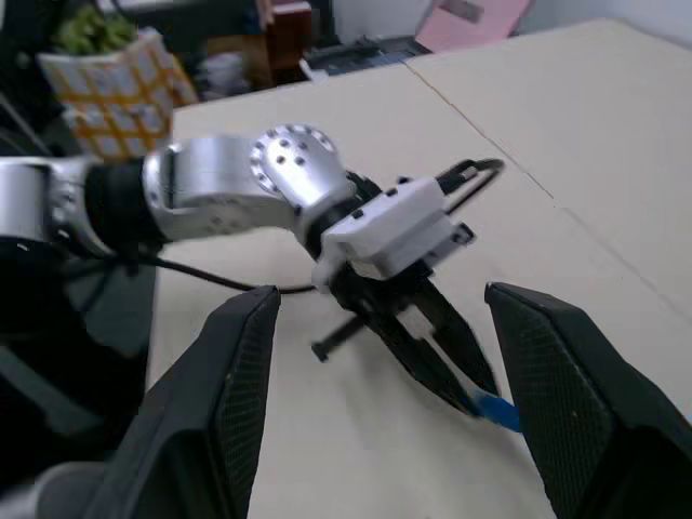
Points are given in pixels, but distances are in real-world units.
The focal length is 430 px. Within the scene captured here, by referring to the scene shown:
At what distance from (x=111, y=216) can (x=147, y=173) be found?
3.7 cm

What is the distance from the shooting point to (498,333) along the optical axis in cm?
10.3

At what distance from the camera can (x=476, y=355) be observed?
9.04 inches

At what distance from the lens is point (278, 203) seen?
0.851 feet

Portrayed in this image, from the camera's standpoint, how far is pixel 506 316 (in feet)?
0.314

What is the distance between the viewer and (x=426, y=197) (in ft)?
0.609

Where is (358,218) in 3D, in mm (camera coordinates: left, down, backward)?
(-8, -20, -196)

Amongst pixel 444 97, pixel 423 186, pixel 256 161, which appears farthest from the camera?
pixel 444 97

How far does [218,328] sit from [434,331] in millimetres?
173

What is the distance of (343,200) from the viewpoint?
25.3cm

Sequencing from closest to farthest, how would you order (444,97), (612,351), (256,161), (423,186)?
(612,351)
(423,186)
(256,161)
(444,97)

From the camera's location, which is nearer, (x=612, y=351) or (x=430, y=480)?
(x=612, y=351)

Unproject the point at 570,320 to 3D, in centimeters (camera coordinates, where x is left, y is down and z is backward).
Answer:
(-4.1, 1.0, -7.5)

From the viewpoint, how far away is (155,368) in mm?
334

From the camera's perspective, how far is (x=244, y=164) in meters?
0.259

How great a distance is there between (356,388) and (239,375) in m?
0.255

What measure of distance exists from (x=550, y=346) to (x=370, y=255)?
0.116 m

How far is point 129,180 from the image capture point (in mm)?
265

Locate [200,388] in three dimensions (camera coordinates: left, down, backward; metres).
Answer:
(0.021, 0.019, -0.063)

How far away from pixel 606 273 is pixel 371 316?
25.1 cm

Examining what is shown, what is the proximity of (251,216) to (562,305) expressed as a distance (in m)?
0.215

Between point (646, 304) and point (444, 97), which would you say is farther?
point (444, 97)

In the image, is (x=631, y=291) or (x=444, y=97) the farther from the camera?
(x=444, y=97)
